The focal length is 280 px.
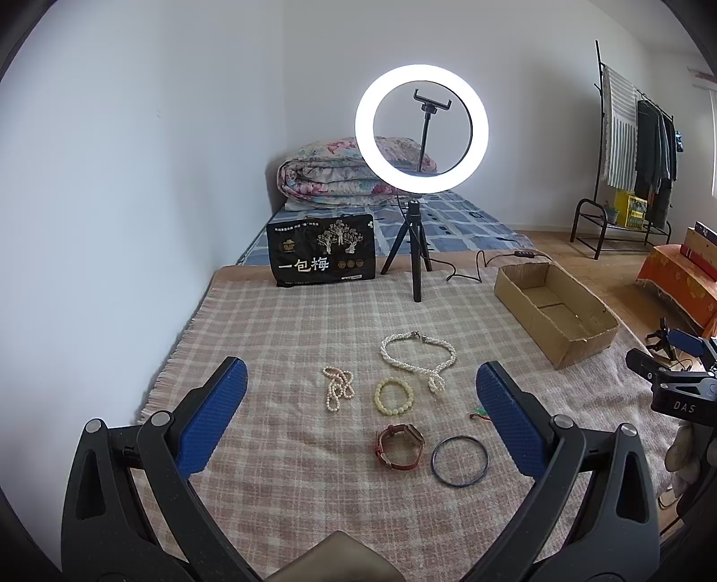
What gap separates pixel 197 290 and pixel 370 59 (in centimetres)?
161.8

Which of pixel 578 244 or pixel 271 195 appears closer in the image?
pixel 271 195

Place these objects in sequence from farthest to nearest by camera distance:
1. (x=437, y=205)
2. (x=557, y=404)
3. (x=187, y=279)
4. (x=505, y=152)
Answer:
(x=505, y=152) → (x=437, y=205) → (x=187, y=279) → (x=557, y=404)

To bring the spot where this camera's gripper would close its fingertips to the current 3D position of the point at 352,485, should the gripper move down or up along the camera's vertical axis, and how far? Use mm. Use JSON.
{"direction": "down", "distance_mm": 188}

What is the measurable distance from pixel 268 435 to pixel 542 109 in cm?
233.8

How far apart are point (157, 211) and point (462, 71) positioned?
6.072 ft

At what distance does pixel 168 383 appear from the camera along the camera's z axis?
1.135 feet

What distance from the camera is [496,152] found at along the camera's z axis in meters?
1.589

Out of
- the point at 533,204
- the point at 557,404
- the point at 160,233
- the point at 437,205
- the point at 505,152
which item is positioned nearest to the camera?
the point at 557,404

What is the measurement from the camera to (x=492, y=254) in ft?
2.413

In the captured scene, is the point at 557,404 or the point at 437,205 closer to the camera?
the point at 557,404

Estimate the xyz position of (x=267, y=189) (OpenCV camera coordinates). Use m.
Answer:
(-0.416, -0.422, 1.157)

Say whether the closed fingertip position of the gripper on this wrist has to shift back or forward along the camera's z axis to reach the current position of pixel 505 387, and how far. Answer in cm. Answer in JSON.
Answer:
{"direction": "back", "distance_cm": 4.8}

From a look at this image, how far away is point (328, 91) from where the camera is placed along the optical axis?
1.378 meters

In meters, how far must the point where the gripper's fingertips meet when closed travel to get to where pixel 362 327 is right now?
0.357

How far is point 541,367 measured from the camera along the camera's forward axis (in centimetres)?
36.2

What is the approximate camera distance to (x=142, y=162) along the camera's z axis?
0.334 m

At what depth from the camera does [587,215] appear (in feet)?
5.089

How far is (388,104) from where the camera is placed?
1440 mm

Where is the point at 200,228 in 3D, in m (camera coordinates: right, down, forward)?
(-0.381, -0.129, 0.578)

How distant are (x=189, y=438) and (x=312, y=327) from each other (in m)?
0.430

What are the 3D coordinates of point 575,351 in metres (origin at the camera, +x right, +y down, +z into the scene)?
(0.341, 0.109, 0.329)

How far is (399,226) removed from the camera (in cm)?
100.7

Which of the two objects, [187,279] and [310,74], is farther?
[310,74]

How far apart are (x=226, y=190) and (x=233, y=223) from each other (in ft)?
0.353

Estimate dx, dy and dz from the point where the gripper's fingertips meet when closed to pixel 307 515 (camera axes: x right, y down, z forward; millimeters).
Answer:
(-54, 210, 78)

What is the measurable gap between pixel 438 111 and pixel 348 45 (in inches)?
28.24
